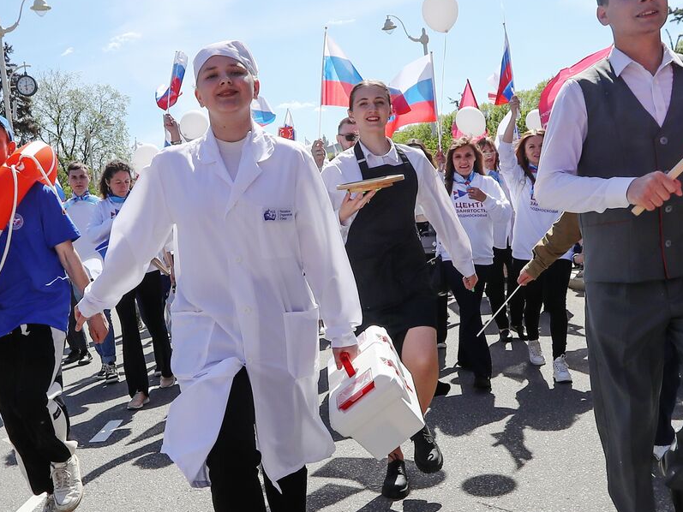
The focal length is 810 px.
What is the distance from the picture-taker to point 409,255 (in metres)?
4.36

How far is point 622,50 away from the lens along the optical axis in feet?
10.2

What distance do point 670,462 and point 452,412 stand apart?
2800mm

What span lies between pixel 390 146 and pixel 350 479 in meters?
1.87

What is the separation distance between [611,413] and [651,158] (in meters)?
0.96

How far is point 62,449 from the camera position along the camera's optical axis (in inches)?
163

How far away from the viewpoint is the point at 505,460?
4750 mm

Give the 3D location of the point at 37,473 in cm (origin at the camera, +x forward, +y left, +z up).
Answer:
(409, 160, -114)

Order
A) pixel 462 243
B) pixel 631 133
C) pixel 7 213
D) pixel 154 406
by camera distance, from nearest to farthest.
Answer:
pixel 631 133 < pixel 7 213 < pixel 462 243 < pixel 154 406

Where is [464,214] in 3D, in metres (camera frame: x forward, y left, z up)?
(7.42, -1.10, 0.37)

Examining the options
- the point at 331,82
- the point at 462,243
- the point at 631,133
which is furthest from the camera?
the point at 331,82

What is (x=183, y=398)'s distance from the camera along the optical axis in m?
2.82

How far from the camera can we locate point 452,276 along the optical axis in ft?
23.0

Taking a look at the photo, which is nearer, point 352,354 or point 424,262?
point 352,354

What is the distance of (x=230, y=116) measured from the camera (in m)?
3.00

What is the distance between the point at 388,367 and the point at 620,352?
857mm

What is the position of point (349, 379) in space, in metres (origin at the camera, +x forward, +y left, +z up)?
(2.98, -0.03, -0.46)

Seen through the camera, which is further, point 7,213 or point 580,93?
point 7,213

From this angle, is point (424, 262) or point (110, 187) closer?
point (424, 262)

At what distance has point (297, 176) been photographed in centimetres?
297

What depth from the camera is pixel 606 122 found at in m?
3.01

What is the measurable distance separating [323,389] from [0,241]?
382cm

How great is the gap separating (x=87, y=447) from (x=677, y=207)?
14.4 feet
